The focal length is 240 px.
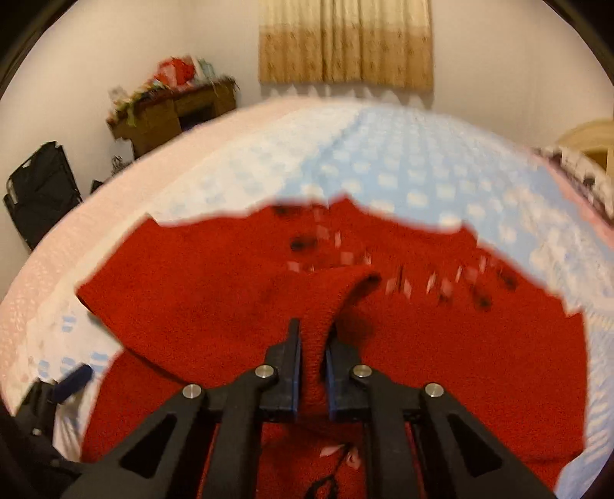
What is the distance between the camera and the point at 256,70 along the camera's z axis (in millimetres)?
1636

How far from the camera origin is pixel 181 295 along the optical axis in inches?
6.28

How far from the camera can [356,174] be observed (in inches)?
12.59

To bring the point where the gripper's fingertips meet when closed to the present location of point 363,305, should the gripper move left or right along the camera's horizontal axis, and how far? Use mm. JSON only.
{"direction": "right", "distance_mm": 34}

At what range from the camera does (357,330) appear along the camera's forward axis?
0.448ft

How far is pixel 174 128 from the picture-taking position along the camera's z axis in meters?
1.359

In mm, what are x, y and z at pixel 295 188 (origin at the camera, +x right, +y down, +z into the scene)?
(-17, -98, 293)

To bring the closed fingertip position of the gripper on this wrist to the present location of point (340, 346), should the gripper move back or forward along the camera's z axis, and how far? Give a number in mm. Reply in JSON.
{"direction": "back", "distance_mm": 35}

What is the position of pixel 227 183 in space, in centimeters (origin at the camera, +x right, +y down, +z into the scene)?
(-12.1, -11.9, 32.2)

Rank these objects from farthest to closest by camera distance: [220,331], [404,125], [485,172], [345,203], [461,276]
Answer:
[404,125] > [485,172] > [345,203] > [461,276] > [220,331]

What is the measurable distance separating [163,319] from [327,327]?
122 millimetres

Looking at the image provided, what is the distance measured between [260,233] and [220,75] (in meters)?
2.581

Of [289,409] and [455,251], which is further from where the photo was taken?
[455,251]

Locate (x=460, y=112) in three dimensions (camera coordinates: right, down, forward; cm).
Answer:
(124.4, -125.0, 134.0)

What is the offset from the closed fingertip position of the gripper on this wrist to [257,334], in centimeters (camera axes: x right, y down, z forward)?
(-3.2, 0.6, 0.8)

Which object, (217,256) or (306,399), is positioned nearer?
(306,399)

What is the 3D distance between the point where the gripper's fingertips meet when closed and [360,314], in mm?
35

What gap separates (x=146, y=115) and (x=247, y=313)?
5.787 feet

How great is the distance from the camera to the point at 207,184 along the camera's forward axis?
325 mm

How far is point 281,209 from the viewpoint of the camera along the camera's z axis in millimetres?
245

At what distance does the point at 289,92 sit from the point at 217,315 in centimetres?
228.1

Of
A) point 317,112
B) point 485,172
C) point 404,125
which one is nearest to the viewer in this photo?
point 485,172

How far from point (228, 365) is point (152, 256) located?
0.468 feet

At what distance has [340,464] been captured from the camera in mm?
89

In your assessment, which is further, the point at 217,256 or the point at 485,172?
the point at 485,172

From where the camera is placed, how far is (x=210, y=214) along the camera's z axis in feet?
0.859

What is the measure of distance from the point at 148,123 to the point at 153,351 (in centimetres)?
175.6
